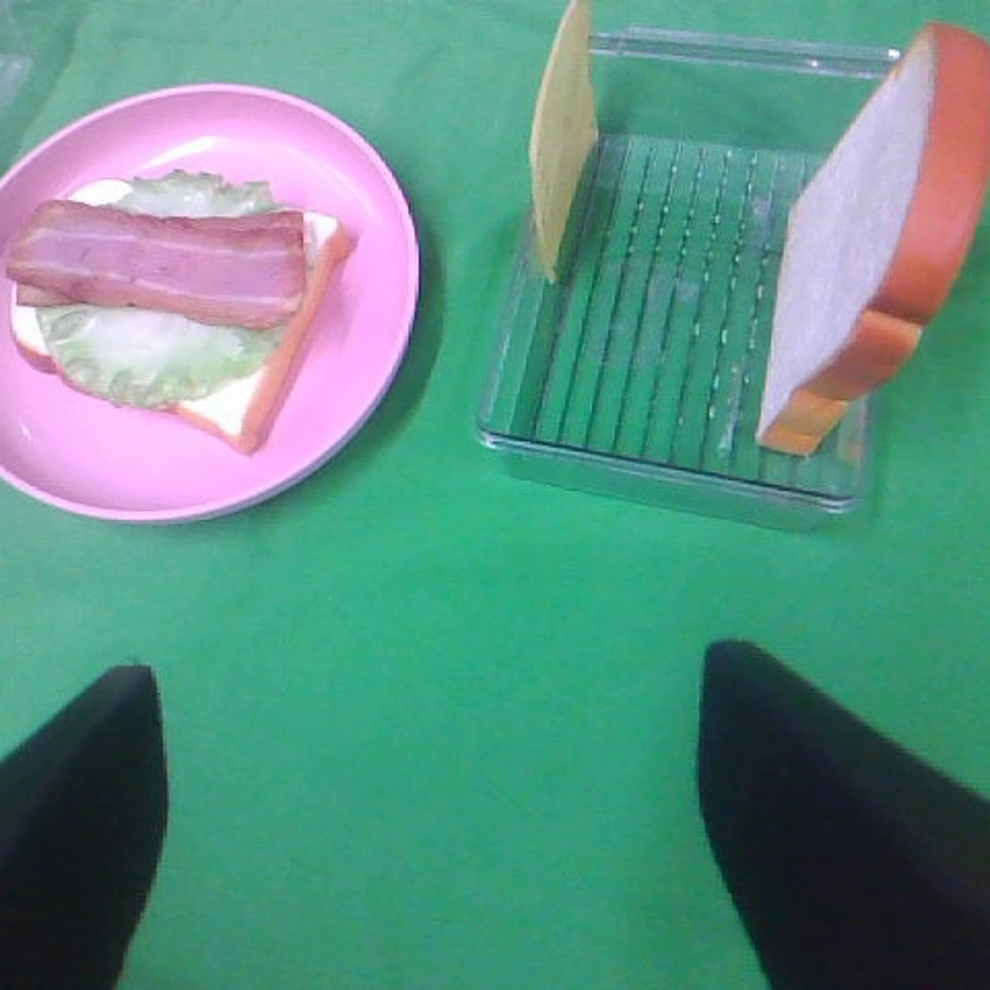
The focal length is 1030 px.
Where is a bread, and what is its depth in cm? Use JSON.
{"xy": [883, 221], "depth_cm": 30.0}
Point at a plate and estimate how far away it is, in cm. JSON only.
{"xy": [87, 454], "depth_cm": 42.8}
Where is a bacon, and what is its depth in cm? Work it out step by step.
Location: (215, 269)
Edges: (9, 257), (306, 270)
Apparent size = sqrt((306 - 9)^2 + (270 - 257)^2) = 297 px
Actual size: about 13.1 cm
Depth = focal length * actual size / apparent size = 1030 * 13.1 / 297 = 45.4 cm
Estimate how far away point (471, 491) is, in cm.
40.6
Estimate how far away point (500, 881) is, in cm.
34.9
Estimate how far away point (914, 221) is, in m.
0.282
